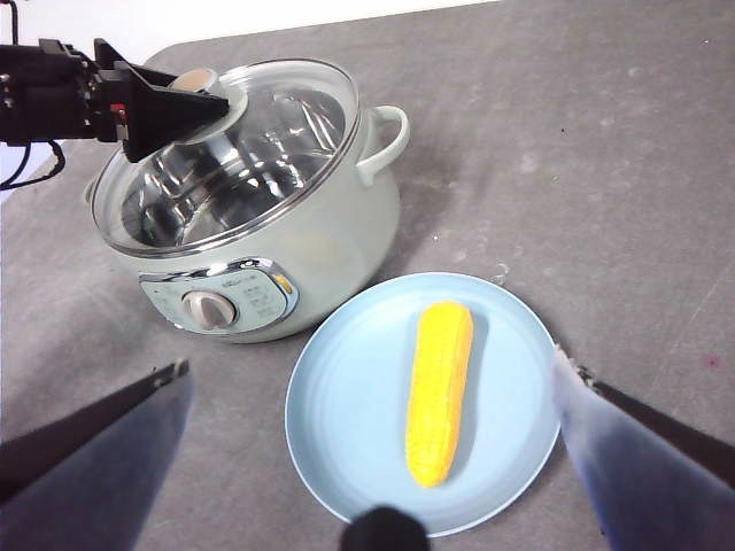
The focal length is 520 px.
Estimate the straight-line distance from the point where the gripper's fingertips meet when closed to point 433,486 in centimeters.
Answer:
22.5

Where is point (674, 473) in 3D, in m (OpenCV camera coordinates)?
(0.051, 0.034, 0.089)

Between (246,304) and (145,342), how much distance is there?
187 mm

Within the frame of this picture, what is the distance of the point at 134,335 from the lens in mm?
522

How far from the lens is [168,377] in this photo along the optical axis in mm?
115

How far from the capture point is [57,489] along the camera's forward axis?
0.264 feet

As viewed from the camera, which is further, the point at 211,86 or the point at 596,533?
the point at 211,86

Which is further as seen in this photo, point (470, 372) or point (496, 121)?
point (496, 121)

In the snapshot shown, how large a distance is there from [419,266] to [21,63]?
32.4cm

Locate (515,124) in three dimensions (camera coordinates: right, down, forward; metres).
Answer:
(0.146, -0.158, 0.548)

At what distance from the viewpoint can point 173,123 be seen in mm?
378

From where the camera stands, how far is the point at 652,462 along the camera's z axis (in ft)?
0.31

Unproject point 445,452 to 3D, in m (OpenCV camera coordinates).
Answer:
(0.043, 0.113, 0.326)

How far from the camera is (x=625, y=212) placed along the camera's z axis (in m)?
0.43

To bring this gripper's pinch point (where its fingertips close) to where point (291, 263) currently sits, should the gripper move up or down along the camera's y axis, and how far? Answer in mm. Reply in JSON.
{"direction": "up", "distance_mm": 33}

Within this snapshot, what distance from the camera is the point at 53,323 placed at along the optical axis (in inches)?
22.64

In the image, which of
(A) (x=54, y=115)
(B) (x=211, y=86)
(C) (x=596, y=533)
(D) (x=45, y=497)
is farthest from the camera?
(B) (x=211, y=86)

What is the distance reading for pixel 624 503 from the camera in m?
0.10

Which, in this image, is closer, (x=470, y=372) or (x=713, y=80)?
(x=470, y=372)

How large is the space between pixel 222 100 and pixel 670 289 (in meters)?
0.36

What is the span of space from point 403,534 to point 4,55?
38.8cm

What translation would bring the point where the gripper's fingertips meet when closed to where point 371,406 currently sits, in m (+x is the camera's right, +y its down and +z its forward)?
(-0.004, 0.074, 0.255)

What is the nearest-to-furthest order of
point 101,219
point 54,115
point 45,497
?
point 45,497 → point 54,115 → point 101,219

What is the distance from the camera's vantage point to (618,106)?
51.5 centimetres

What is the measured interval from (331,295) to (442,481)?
16.5cm

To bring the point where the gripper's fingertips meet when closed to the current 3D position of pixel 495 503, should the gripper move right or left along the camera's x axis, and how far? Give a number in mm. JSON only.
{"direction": "right", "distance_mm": 71}
